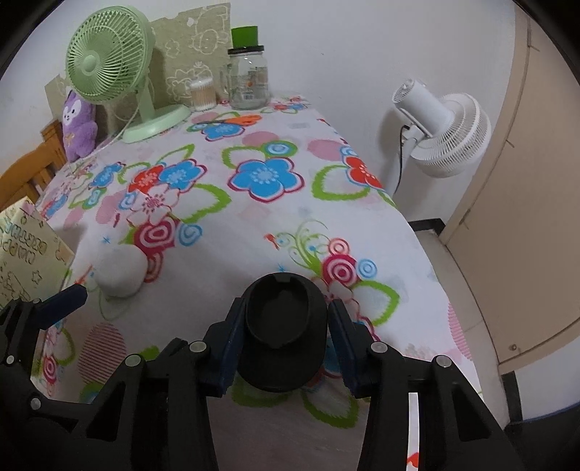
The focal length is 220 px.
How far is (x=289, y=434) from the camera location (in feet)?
0.307

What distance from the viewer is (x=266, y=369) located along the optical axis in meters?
0.100

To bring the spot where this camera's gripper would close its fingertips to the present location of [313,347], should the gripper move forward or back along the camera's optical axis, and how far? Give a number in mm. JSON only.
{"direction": "back", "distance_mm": 25}

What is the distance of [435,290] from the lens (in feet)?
0.487

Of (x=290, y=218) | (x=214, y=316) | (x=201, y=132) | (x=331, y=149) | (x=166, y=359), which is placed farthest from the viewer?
(x=201, y=132)

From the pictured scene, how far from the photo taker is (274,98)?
447 millimetres

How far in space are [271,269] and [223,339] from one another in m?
0.084

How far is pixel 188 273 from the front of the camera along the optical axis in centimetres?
15.9

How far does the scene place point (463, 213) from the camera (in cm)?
89.3

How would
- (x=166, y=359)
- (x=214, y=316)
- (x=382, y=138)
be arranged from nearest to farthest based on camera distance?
(x=166, y=359) → (x=214, y=316) → (x=382, y=138)

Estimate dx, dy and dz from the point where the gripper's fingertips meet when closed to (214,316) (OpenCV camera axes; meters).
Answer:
(-0.051, 0.009, 0.010)

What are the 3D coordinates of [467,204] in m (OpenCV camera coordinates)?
(0.914, -0.222, 0.855)

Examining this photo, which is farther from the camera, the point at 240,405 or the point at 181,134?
the point at 181,134

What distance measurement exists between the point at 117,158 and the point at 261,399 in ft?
1.457

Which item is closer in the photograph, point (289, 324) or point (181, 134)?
point (289, 324)

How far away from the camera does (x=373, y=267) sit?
16.2 cm

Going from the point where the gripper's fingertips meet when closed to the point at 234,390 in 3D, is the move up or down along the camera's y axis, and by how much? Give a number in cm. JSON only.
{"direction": "down", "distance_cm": 4.7}

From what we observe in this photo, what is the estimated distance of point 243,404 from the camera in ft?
0.344

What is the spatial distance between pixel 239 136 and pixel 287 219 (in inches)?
7.59

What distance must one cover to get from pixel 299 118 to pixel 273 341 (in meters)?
0.367

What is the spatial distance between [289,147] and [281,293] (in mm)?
218

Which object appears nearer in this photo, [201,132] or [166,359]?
[166,359]

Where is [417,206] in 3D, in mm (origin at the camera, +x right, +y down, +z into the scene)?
(633, -205, 951)

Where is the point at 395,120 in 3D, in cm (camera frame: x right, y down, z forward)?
(35.2, -41.9, 58.3)

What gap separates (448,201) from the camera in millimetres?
941

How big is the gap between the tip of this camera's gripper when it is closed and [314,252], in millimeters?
57

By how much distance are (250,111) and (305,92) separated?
0.222 m
